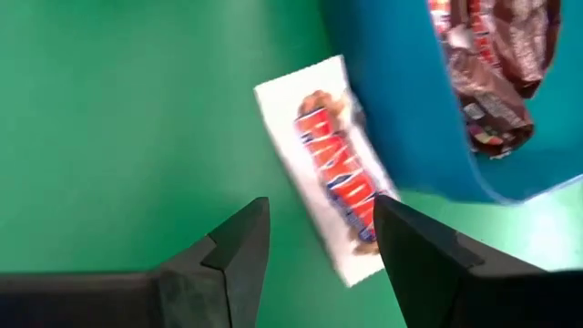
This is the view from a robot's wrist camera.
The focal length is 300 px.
What is the remaining forward travel for the fingers to reach the blue tray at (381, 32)?
around 27 mm
Which way is the blue tray, left or right of the gripper jaws?
right
